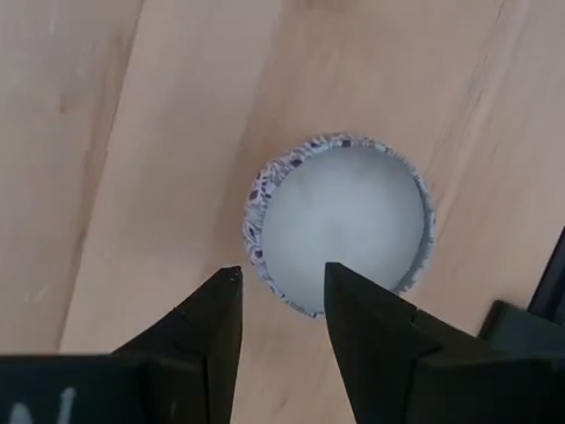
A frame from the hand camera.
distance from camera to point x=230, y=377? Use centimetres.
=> 8.0 centimeters
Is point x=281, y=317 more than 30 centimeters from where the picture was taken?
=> no
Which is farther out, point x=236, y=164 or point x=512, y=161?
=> point x=512, y=161
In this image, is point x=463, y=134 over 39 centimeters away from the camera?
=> no
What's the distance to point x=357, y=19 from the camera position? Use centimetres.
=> 14.4 centimeters
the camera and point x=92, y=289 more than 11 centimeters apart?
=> yes
